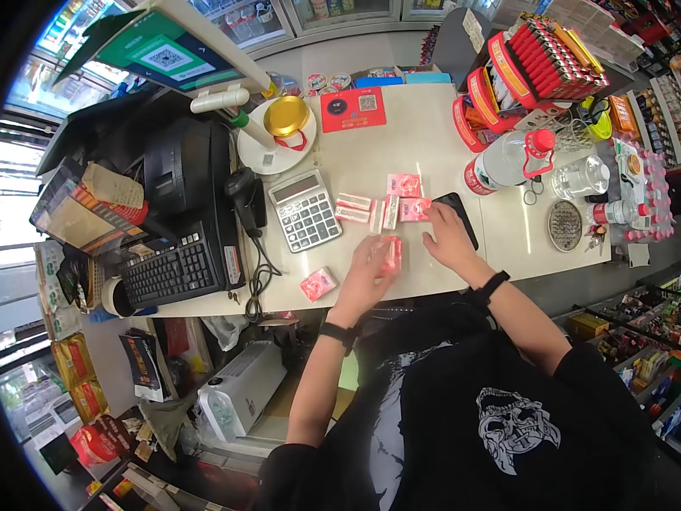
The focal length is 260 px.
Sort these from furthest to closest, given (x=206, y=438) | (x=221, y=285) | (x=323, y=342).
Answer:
(x=206, y=438) → (x=221, y=285) → (x=323, y=342)

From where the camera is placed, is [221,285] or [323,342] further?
[221,285]

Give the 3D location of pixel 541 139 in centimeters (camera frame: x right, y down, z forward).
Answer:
(26.0, -15.9, 24.8)

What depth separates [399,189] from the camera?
22.45 inches

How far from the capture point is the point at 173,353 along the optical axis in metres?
0.917

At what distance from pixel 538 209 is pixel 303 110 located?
677 mm

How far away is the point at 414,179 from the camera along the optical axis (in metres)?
0.563

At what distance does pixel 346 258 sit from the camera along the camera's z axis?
621mm

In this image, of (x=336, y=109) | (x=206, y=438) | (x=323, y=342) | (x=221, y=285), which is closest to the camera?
(x=323, y=342)

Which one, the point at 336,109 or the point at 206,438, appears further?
the point at 206,438

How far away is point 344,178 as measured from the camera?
1.991 feet

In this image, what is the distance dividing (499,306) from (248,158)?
25.90 inches

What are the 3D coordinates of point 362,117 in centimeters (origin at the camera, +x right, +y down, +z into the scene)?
(4.7, -35.0, 60.1)

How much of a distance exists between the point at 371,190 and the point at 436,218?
0.177 m

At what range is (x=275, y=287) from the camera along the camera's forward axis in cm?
65.0

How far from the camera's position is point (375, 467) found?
0.200 meters

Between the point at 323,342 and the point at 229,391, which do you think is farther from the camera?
the point at 229,391

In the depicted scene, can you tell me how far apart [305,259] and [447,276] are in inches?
13.44

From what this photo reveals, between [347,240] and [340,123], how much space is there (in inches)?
11.83

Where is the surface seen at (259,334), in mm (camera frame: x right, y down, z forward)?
(-498, 469, 1481)

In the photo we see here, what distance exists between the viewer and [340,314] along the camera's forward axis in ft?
1.530

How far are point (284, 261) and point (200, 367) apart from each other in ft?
2.794

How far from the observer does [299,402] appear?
0.385m
